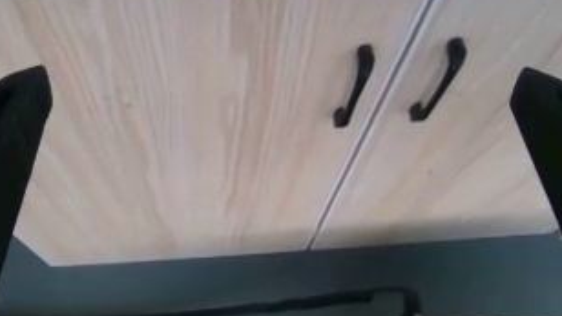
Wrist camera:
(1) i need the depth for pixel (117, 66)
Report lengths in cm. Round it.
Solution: Around 46 centimeters
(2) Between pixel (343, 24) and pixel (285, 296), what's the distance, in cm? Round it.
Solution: Around 69 centimeters
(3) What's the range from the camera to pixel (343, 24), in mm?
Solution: Around 439 millimeters
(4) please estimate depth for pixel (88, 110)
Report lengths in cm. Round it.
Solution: Around 52 centimeters
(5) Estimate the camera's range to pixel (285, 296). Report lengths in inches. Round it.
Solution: Around 41 inches
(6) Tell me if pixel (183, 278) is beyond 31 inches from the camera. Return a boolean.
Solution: True
